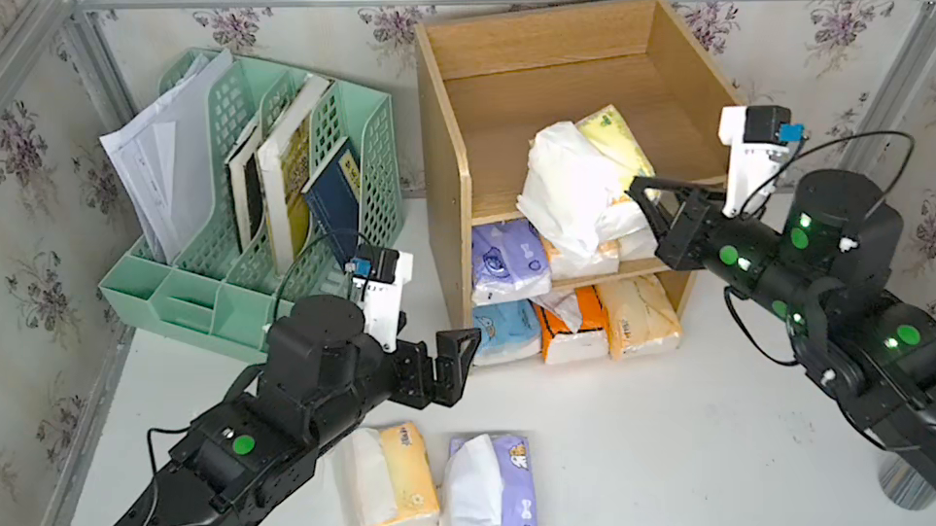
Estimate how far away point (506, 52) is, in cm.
90.5
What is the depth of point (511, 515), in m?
0.817
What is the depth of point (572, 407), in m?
0.984
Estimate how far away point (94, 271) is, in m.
1.015
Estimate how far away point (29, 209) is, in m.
0.924
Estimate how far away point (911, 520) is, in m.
0.877
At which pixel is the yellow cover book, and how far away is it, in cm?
(285, 157), 91.8 cm
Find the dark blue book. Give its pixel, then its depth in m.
(334, 193), 1.030 m
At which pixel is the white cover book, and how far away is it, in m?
(245, 165), 0.974 m
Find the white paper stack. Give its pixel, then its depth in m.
(165, 157), 0.931 m
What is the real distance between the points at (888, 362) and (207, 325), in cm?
84.9
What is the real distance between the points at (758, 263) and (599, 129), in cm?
21.4
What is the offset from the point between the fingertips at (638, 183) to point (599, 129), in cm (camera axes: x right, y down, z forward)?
-3.1, -5.6, 3.2
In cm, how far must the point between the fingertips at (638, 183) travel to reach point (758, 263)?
14.5
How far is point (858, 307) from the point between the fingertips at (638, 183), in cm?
22.6
